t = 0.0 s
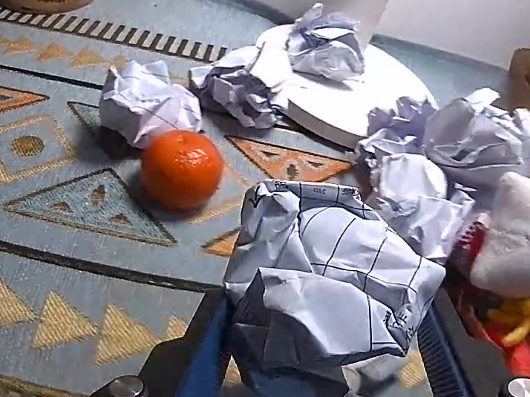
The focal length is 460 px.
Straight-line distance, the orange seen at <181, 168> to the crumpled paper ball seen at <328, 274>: 12.1 centimeters.
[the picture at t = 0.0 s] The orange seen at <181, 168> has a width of 3.9 centimeters.
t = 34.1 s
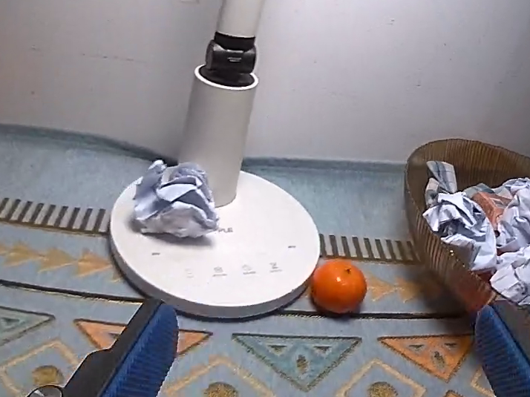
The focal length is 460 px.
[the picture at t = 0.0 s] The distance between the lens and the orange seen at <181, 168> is 20.3 centimeters.
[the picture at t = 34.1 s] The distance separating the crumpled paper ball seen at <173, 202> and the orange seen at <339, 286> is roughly 12.1 centimeters.
